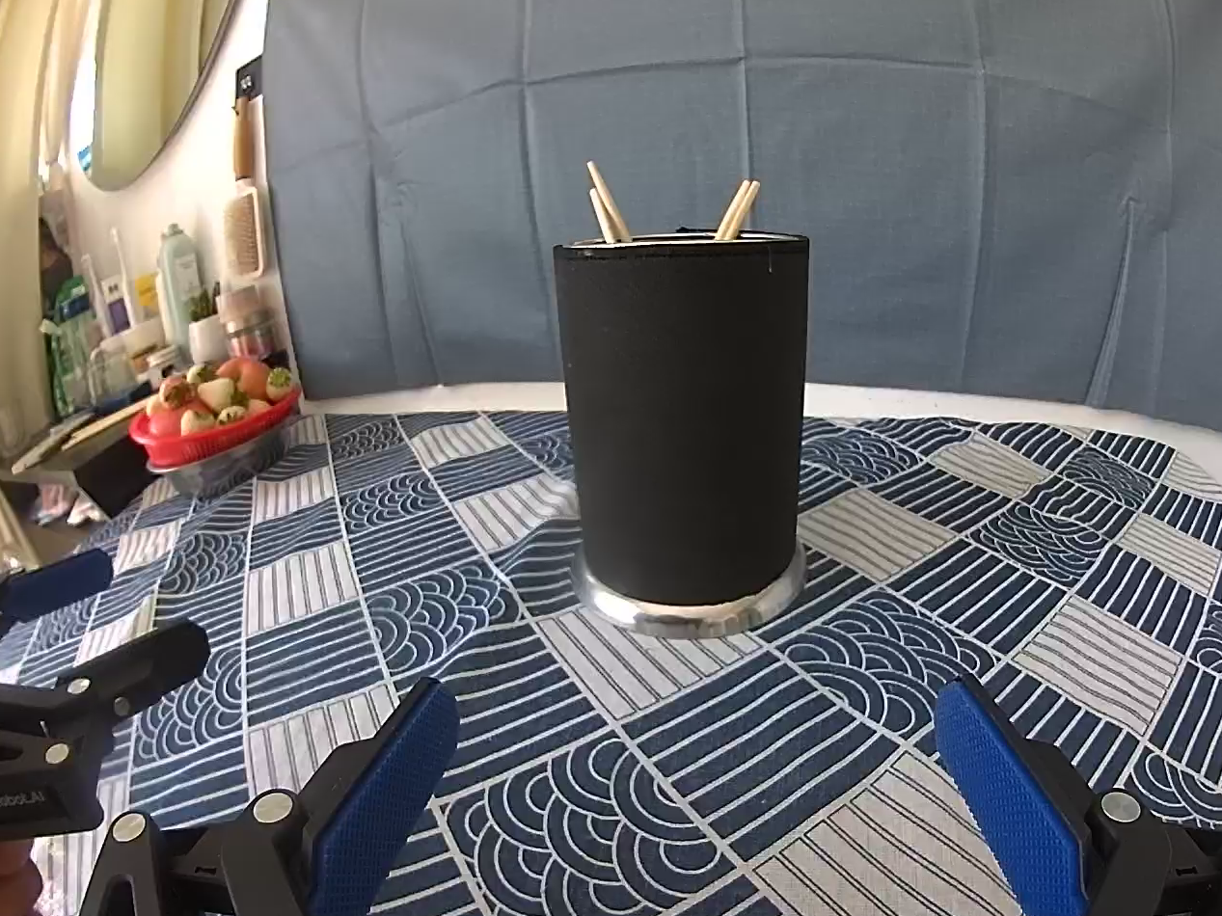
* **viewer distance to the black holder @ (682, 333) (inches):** 8
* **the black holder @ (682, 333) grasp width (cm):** 9
